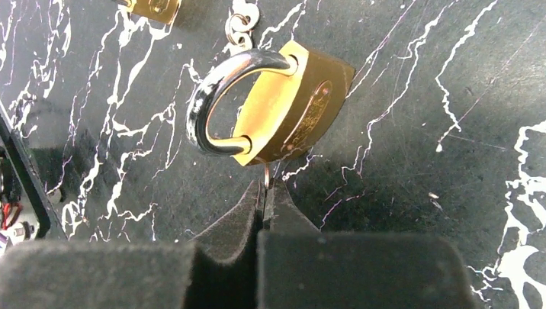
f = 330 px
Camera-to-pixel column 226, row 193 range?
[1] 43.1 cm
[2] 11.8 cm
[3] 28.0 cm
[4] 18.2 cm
[4]
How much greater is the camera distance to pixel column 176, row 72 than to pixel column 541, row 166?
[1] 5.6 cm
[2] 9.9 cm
[2]
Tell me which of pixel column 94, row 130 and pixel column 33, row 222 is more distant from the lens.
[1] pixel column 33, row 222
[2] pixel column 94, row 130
[1]
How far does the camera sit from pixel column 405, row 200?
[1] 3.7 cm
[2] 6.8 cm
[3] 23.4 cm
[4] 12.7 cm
[4]
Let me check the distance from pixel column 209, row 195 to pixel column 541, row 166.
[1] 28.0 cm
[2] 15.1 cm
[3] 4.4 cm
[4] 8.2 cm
[2]
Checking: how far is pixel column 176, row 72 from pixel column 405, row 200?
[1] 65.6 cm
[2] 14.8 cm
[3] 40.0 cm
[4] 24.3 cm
[2]
